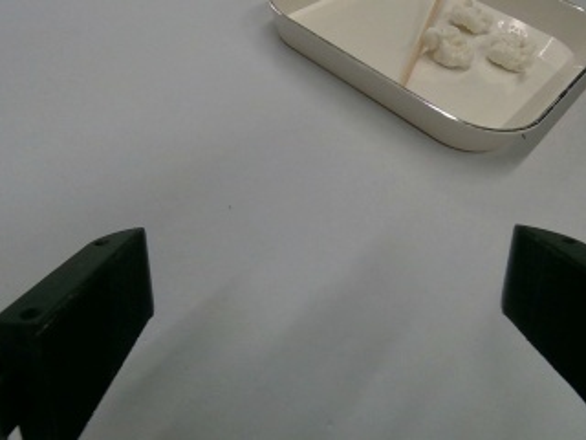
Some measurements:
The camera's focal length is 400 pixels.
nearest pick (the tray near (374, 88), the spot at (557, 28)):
the tray near (374, 88)
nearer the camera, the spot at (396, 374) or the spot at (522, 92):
the spot at (396, 374)
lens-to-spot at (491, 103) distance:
198mm
